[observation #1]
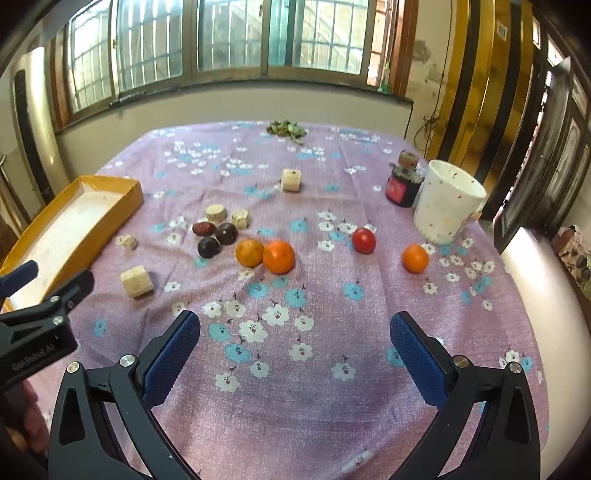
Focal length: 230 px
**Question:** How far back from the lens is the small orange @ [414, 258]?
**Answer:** 24.3 cm

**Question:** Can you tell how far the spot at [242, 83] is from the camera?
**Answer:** 101.2 cm

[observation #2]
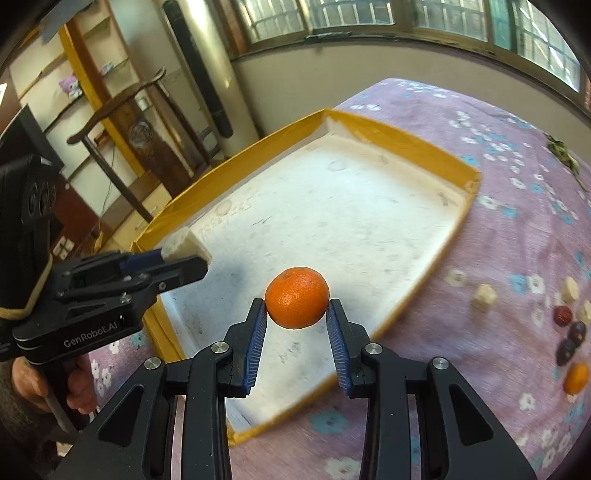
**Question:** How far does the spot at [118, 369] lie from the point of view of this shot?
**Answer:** 16.8 cm

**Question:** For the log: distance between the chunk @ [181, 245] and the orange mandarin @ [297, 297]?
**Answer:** 9.0 cm

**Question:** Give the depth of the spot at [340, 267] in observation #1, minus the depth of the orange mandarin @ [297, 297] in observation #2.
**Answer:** 15.2 cm

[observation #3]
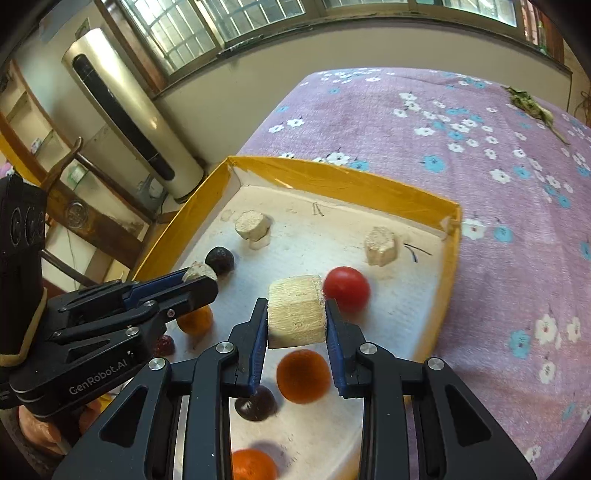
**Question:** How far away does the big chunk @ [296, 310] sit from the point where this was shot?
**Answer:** 9.8 cm

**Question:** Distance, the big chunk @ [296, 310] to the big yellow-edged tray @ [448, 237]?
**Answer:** 11.8 cm

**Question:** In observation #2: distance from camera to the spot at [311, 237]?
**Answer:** 20.9 cm

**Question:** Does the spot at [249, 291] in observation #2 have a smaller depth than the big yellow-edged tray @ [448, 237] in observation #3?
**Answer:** No

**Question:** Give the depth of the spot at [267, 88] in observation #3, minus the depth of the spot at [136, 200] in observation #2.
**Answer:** 40.7 cm

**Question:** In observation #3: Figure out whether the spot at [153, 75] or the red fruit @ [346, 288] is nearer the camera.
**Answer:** The red fruit @ [346, 288]

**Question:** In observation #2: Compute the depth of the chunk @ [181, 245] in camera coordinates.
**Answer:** 14.3 cm

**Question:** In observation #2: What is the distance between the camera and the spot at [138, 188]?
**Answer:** 138.0 cm

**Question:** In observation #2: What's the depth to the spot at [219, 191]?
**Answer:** 25.7 cm

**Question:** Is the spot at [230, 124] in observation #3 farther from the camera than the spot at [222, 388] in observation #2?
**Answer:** Yes

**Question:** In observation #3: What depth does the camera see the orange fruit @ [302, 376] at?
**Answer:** 11.3 cm

